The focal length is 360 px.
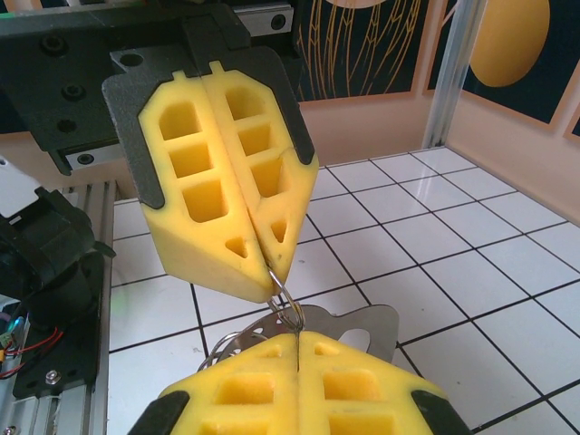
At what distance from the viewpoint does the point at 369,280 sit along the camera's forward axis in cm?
47.3

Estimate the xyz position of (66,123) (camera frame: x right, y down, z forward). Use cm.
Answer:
(-7.3, -3.2, 11.7)

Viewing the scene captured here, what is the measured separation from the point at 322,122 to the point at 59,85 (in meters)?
0.679

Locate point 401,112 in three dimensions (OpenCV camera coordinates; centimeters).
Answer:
(25.3, -24.7, 81.2)

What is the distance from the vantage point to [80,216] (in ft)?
1.192

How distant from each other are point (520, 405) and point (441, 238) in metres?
0.254

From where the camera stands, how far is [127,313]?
16.64 inches

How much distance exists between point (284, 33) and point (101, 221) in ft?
1.717

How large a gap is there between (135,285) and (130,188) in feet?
0.923

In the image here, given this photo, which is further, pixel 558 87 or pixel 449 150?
pixel 449 150

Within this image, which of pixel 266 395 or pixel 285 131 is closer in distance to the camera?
pixel 266 395

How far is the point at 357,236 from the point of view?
0.547 metres

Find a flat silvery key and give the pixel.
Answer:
[381,319]

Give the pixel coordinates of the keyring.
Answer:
(291, 300)

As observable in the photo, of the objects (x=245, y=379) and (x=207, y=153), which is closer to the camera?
(x=245, y=379)

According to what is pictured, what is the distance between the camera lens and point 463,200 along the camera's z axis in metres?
0.631

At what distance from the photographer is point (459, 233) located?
55.6 cm

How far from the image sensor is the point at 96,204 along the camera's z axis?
1.984 feet

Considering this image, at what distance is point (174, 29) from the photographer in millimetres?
111
